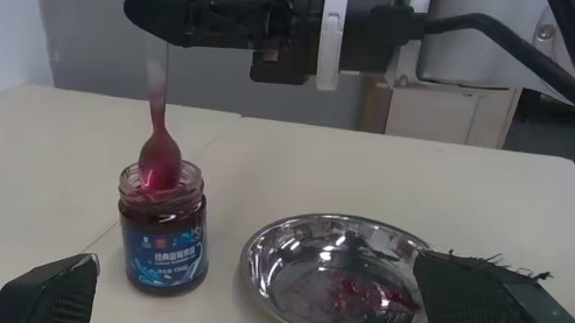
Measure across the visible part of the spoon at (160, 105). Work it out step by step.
True size ≈ 8.6 cm
Edge pixels: (160, 40), (160, 189)
Size in pixels = 189 − 40 = 149 px
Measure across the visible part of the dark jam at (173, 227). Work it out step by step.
True size ≈ 5.3 cm
Edge pixels: (122, 231), (205, 226)
Size in pixels = √((205 − 122)² + (231 − 226)²) = 83 px
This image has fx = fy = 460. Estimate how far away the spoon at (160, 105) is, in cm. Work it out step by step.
Distance from the camera = focal length × true size ÷ size in pixels = 460 × 8.6 ÷ 149 = 26.6 cm
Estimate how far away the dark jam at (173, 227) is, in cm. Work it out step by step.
Distance from the camera = focal length × true size ÷ size in pixels = 460 × 5.3 ÷ 83 = 29.4 cm
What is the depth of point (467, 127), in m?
0.95
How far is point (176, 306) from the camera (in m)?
0.30
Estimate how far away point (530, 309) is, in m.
0.07
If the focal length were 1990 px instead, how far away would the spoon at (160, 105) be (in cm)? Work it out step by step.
Distance from the camera = focal length × true size ÷ size in pixels = 1990 × 8.6 ÷ 149 = 114.9 cm
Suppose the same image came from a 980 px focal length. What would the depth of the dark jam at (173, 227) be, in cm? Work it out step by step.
Distance from the camera = focal length × true size ÷ size in pixels = 980 × 5.3 ÷ 83 = 62.6 cm
